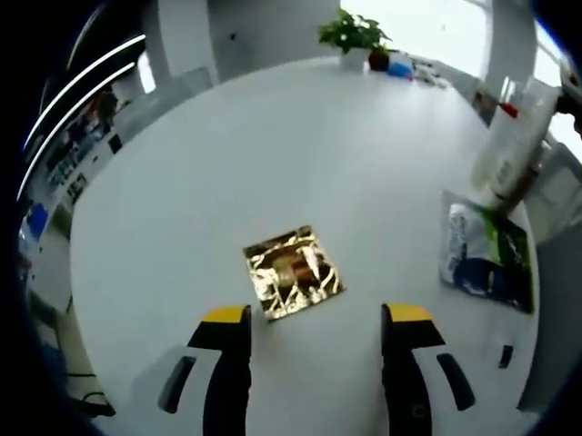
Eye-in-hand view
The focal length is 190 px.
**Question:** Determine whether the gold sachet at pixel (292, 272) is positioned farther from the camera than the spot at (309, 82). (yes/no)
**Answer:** no

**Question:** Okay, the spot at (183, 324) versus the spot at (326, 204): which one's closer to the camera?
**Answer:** the spot at (183, 324)

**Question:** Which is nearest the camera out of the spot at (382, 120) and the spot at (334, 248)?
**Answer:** the spot at (334, 248)

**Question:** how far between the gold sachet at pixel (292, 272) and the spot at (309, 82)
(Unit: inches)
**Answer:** 24.1 inches

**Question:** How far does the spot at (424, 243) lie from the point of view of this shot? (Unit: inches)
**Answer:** 5.9 inches

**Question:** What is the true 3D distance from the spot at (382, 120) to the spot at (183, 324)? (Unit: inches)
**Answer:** 15.7 inches

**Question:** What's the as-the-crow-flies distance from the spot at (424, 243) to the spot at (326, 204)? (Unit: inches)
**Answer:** 3.8 inches

